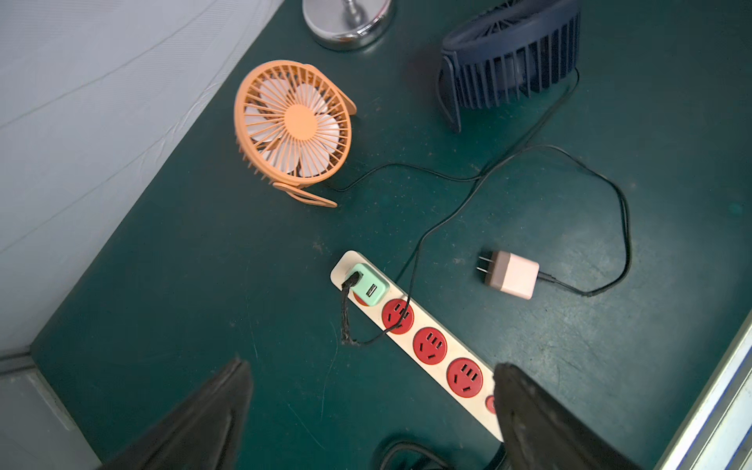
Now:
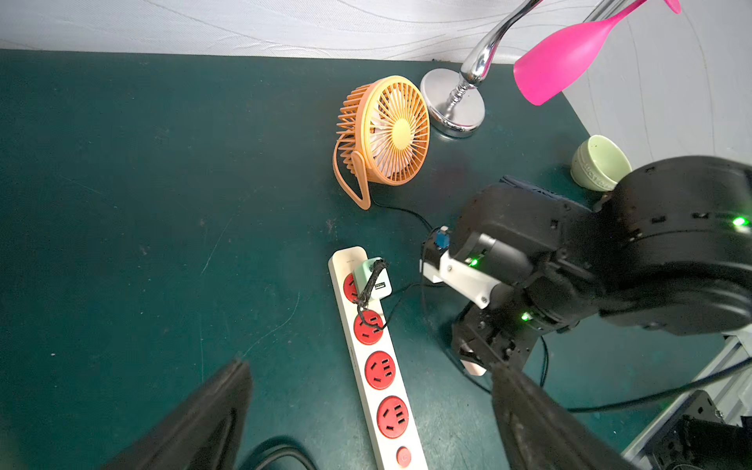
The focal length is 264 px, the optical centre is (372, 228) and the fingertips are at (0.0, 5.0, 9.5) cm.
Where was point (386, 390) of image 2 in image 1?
[445, 359]
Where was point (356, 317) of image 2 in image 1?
[382, 316]
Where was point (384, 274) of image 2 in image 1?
[367, 279]
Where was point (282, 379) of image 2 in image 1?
[361, 396]
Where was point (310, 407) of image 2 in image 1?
[395, 403]
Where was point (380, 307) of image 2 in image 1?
[397, 290]
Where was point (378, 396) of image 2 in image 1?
[441, 368]
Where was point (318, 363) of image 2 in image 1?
[380, 366]
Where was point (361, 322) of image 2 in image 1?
[389, 317]
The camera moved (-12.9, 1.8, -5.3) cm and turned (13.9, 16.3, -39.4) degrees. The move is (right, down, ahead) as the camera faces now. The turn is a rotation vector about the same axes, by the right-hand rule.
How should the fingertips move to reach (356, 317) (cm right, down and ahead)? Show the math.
In image 1: (382, 316)
Lens distortion: small
Corrected for the turn = (382, 316) rotated by (-13.9, -16.3, 39.4) degrees = (213, 354)
Disparity in x = 213 - 356 = -143 px
Pixels from centre = 213 - 372 = -159 px
Depth = (focal length * move right - pixels from centre * move ahead) / disparity = (264 * (-12.9) - (-159) * (-5.3)) / (-143) = (-3405.6 - 842.7) / (-143) = -4248.3 / (-143) = 29.7 cm
Right of the camera ≈ -1.8 cm
Down from the camera ≈ 9.5 cm
From the fingertips = (right, down, depth) - fingertips = (-1.8, 9.5, 29.7) - (0.0, 5.0, 9.5) = (-1.8, 4.5, 20.2) cm
Between the fingers? no
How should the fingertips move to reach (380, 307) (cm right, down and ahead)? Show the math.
In image 1: (397, 290)
Lens distortion: small
Corrected for the turn = (397, 290) rotated by (-13.9, -16.3, 39.4) degrees = (251, 337)
Disparity in x = 251 - 380 = -129 px
Pixels from centre = 251 - 372 = -121 px
Depth = (focal length * move right - pixels from centre * move ahead) / disparity = (264 * (-12.9) - (-121) * (-5.3)) / (-129) = (-3405.6 - 641.3) / (-129) = -4046.9 / (-129) = 31.4 cm
Right of the camera ≈ 1.0 cm
Down from the camera ≈ 8.8 cm
From the fingertips = (right, down, depth) - fingertips = (1.0, 8.8, 31.4) - (0.0, 5.0, 9.5) = (1.0, 3.8, 21.9) cm
Between the fingers? no
